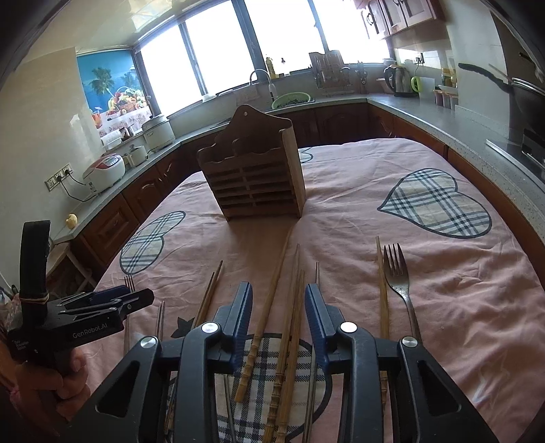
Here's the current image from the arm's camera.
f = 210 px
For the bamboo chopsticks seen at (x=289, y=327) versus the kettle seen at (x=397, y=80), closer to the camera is the bamboo chopsticks.
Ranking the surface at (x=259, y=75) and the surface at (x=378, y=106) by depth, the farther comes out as the surface at (x=259, y=75).
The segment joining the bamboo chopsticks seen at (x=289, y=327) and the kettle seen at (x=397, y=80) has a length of 1.457 meters.
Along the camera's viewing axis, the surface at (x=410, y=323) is 0.143 meters out.
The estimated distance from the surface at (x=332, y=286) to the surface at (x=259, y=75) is 1.863 meters.
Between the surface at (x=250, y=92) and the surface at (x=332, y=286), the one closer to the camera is the surface at (x=332, y=286).
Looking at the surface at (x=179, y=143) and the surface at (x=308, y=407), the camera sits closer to the surface at (x=308, y=407).
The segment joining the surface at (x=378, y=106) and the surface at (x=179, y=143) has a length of 1.331 meters.
